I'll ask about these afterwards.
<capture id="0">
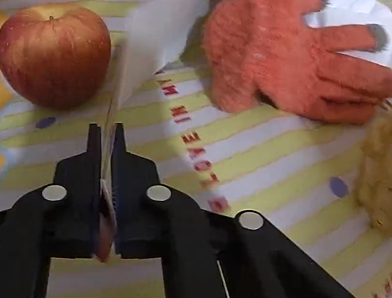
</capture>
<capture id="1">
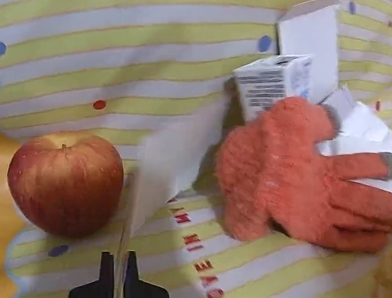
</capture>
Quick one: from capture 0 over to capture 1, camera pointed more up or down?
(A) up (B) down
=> (A)
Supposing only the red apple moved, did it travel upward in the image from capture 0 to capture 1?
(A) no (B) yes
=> (A)
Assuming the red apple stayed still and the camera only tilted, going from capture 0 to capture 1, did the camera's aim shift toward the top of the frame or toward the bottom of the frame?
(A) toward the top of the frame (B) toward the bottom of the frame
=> (A)
